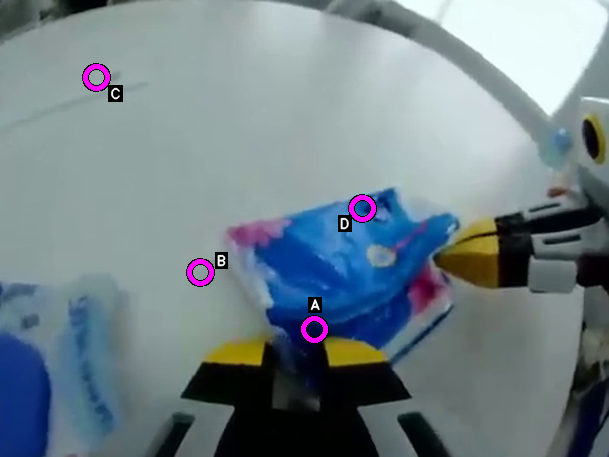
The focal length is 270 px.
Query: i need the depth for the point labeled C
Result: 19.5 cm.
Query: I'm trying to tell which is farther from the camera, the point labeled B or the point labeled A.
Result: The point labeled B.
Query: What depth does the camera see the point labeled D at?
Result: 17.8 cm.
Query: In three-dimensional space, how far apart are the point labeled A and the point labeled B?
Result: 6.6 cm.
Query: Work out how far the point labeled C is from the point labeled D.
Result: 31.4 cm.
